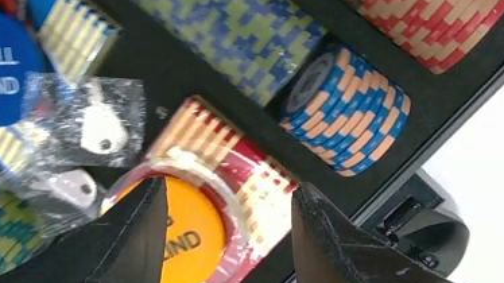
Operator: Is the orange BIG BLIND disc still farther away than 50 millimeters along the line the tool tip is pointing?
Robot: No
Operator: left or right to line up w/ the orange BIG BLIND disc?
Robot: left
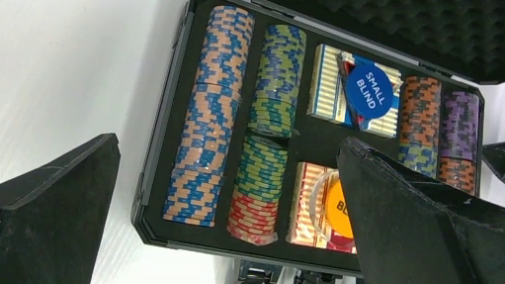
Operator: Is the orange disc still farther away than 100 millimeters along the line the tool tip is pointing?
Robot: No
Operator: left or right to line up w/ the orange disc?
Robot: right
